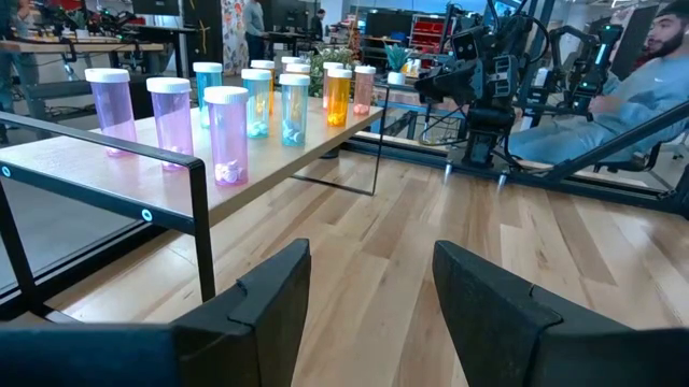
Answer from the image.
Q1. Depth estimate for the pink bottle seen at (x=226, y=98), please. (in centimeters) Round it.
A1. 21 centimeters

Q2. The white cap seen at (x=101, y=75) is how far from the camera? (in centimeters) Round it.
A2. 24 centimeters

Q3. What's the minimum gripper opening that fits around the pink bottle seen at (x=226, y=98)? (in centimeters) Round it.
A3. 2 centimeters

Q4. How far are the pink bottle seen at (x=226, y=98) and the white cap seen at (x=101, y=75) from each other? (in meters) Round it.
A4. 0.11 meters

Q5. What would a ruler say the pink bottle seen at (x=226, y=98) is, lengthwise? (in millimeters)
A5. 64 millimeters

